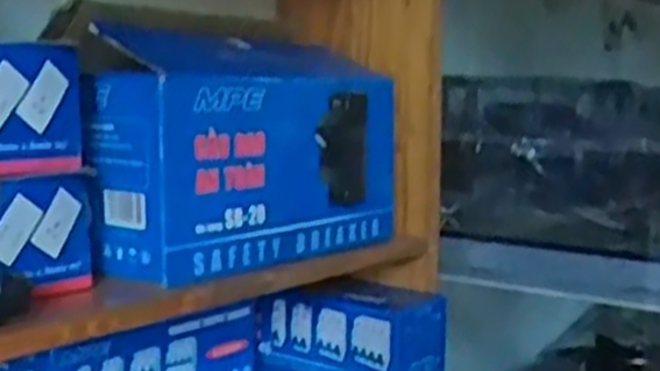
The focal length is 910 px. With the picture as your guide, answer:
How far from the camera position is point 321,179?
792 mm

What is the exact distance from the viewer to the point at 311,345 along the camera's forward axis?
0.893 metres

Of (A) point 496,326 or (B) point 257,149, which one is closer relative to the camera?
(B) point 257,149

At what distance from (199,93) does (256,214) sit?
0.356 feet

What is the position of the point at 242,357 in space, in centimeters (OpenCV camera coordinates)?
(-8.3, 16.5, 86.8)

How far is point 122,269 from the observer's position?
686 mm

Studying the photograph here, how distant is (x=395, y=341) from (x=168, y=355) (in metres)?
0.206

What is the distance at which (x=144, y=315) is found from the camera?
622 millimetres

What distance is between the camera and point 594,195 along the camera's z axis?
3.070 feet

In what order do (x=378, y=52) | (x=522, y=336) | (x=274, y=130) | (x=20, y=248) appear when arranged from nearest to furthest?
(x=20, y=248), (x=274, y=130), (x=378, y=52), (x=522, y=336)

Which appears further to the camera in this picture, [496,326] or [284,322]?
[496,326]

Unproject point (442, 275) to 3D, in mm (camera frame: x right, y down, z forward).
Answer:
(119, 94, 948)

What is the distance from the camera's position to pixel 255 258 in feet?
2.411

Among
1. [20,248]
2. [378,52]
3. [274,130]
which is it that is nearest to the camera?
[20,248]

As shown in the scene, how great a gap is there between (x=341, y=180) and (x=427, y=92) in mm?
160

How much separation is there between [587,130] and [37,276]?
582mm

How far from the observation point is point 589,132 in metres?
0.942

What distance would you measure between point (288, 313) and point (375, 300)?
0.304 ft

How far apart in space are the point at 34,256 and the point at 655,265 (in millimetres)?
510

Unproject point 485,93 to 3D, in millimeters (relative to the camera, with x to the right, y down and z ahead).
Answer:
(183, -108, 1058)

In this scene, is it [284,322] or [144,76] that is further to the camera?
[284,322]

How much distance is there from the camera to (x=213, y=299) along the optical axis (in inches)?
26.44

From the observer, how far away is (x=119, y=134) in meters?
0.680
